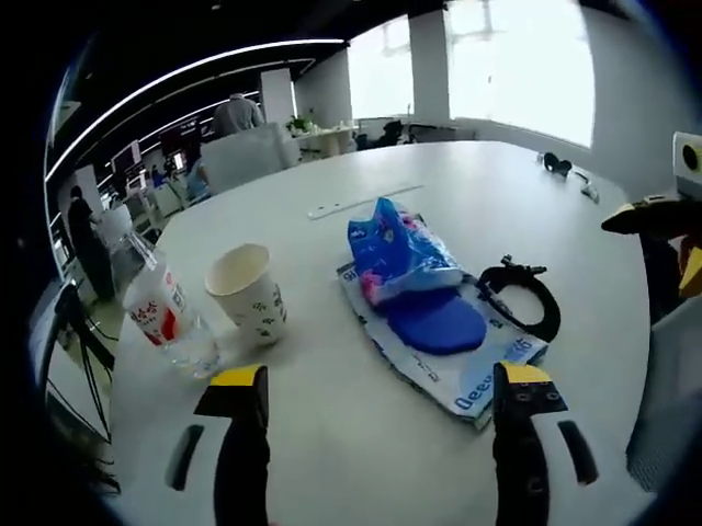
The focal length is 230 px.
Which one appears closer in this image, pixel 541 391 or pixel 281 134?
pixel 541 391

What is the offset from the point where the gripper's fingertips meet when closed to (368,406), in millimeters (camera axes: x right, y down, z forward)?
(-2, 56, 34)

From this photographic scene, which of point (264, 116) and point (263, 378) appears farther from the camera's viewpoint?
point (264, 116)

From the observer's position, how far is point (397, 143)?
2426 millimetres

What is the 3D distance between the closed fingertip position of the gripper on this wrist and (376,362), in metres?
0.073

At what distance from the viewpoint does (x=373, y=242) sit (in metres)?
0.277

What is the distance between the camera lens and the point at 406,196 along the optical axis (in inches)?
18.93

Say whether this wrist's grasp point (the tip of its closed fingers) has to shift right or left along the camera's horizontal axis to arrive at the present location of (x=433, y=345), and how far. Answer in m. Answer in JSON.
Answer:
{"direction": "right", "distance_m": 0.053}

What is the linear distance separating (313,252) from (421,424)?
0.269 meters

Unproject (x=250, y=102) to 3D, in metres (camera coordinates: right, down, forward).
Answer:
(-1.315, -1.778, 1.728)

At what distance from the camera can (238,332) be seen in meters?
0.221

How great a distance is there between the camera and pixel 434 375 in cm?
16.4

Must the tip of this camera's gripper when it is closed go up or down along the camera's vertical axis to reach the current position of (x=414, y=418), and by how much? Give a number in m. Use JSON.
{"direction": "down", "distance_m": 0.062}

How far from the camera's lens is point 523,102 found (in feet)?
4.976

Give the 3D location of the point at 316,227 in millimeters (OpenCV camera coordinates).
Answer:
(-102, -74, 397)

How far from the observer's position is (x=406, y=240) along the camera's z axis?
24.3 cm

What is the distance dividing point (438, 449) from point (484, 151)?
1.252m

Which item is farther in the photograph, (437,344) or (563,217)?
(563,217)

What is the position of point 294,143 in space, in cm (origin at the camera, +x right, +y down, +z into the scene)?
(-109.9, -174.7, 273.0)

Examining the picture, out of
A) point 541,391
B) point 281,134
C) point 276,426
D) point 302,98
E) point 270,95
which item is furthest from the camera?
point 302,98

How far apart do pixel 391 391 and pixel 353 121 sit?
3817mm

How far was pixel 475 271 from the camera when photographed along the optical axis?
0.275m

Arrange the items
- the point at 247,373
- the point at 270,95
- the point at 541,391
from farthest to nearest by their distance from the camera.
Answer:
the point at 270,95 → the point at 247,373 → the point at 541,391

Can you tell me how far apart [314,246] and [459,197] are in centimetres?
32.5

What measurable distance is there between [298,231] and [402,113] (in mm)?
3468

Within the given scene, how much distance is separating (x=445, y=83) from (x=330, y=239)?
2.956 metres

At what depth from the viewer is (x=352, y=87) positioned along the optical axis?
3381mm
